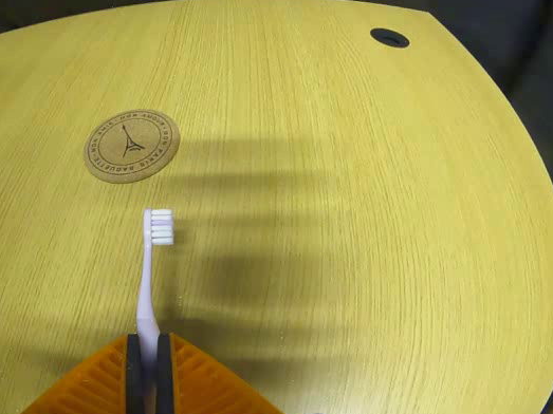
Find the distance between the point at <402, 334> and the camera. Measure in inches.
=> 8.8
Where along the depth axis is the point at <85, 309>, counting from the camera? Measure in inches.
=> 8.2
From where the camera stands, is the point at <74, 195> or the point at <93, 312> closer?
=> point at <93, 312>
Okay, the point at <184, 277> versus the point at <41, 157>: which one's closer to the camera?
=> point at <184, 277>
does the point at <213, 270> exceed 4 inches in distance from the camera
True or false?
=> true
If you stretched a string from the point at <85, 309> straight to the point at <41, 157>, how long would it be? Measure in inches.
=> 7.3
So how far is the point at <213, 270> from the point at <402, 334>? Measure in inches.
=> 6.1
